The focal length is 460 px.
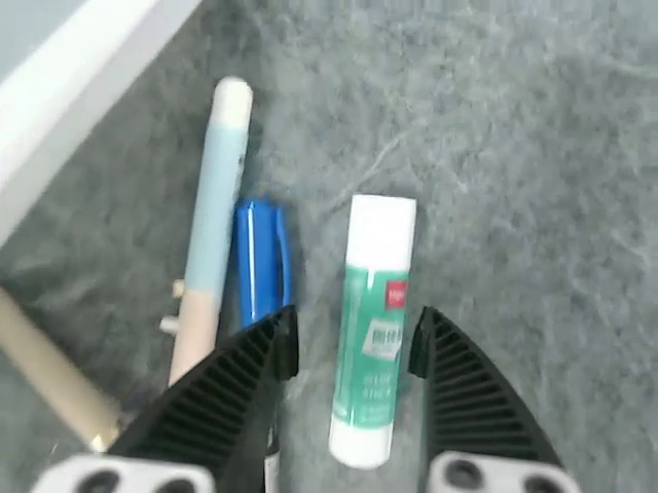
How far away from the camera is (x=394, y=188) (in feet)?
0.50

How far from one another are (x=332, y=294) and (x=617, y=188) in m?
0.10

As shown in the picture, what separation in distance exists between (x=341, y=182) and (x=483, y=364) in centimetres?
7.3

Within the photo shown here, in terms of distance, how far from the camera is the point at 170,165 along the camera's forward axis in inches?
5.76

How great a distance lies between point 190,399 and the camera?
94mm

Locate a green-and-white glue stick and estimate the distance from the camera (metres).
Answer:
[376, 329], 0.143 metres

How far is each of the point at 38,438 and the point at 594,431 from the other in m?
0.19

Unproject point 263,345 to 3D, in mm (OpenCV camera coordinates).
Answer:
(-19, 25, 117)

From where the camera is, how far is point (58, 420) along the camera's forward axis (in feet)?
0.50

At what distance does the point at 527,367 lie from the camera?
0.16 metres

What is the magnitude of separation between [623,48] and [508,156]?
5.3 centimetres

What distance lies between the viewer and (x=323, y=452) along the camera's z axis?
0.527 feet

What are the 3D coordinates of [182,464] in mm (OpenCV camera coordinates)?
(-26, 37, 78)

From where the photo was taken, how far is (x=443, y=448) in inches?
3.28

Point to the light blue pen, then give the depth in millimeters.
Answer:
(215, 194), 138 millimeters

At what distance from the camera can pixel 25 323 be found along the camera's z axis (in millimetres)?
144
